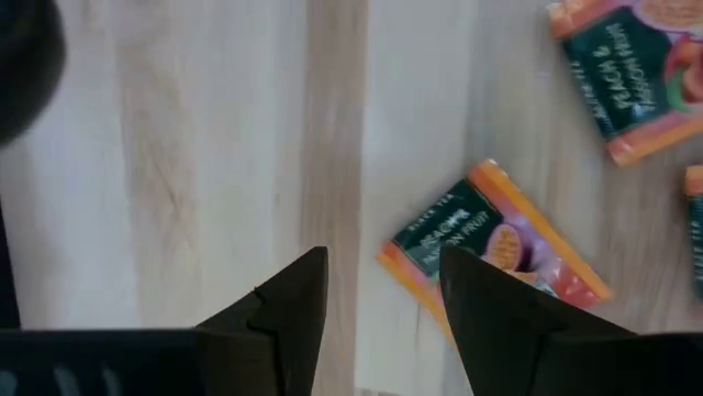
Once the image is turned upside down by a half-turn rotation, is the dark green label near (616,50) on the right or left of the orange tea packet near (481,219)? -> left
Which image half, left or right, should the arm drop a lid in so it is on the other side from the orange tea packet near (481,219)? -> left
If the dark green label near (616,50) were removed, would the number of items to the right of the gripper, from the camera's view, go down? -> yes
